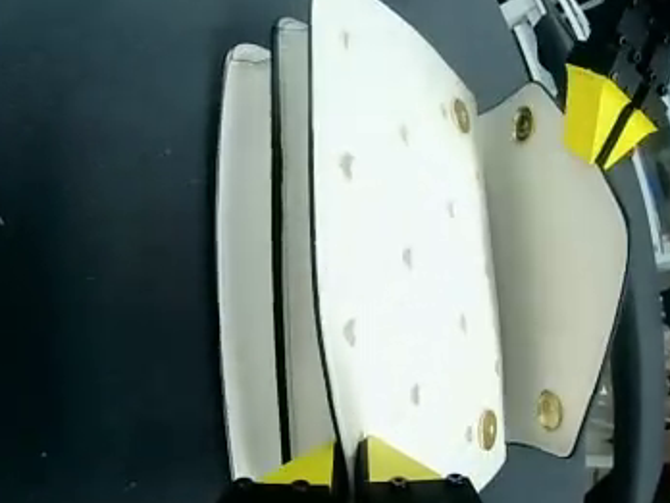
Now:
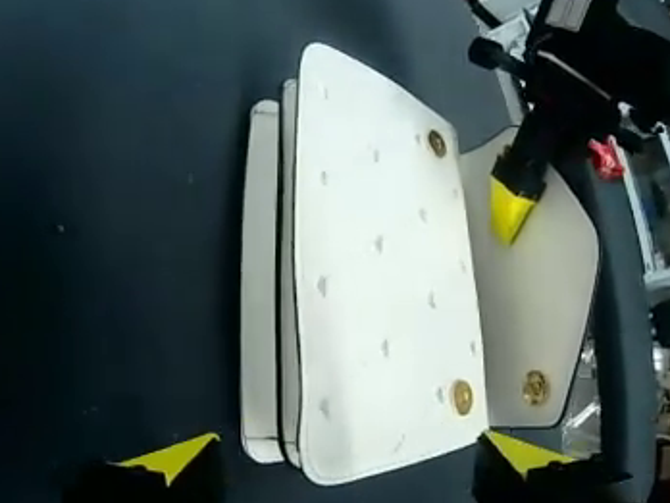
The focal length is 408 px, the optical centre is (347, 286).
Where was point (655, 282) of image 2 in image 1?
[663, 264]
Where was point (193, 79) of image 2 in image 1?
[171, 30]
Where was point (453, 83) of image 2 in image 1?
[470, 51]
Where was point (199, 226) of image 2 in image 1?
[174, 211]
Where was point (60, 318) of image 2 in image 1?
out of view
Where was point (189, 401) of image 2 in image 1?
[167, 440]
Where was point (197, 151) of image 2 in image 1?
[173, 115]
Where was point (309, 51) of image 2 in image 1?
out of view
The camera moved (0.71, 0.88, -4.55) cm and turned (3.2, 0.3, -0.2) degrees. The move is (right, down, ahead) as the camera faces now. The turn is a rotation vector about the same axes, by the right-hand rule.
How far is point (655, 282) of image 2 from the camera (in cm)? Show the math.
Match in image 1: (663, 264)
Lens distortion: too large to triangulate
Depth: about 189.1 cm
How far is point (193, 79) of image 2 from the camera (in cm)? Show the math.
Match in image 1: (171, 30)
Lens distortion: too large to triangulate
Depth: about 19.2 cm
